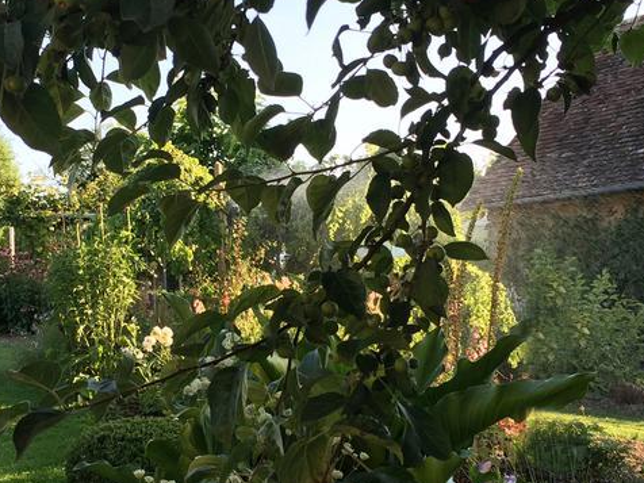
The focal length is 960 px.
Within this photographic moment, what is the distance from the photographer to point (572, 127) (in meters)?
14.8

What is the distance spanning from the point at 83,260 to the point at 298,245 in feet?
24.3

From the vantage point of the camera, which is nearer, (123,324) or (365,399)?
(365,399)

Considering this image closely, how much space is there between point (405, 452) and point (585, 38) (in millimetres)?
613

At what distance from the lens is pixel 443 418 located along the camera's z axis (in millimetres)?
3053

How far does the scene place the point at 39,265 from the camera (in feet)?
53.0

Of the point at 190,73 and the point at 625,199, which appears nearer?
the point at 190,73

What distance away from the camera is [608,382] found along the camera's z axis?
10.7m

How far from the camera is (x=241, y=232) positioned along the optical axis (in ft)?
25.6

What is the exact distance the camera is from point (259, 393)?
3.52ft

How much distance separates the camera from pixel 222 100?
43.8 inches

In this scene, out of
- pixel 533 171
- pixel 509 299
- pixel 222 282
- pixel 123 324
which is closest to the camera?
pixel 222 282

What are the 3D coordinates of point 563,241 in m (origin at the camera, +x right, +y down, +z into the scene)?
(3.34, 0.01, 13.62)

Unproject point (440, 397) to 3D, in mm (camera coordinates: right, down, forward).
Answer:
(396, 526, 3242)

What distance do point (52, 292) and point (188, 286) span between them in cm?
181

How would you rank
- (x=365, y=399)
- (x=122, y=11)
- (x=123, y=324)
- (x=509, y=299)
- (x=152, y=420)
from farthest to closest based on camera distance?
1. (x=509, y=299)
2. (x=123, y=324)
3. (x=152, y=420)
4. (x=365, y=399)
5. (x=122, y=11)

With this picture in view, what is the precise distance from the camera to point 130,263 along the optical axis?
890 cm

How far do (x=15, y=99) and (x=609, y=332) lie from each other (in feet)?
35.4

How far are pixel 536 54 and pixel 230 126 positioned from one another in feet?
1.17

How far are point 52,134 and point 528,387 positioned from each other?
8.71 feet

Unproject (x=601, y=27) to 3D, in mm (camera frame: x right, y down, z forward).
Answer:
(376, -288, 1340)

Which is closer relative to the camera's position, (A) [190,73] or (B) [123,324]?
(A) [190,73]

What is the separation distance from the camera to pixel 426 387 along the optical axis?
3.33 m
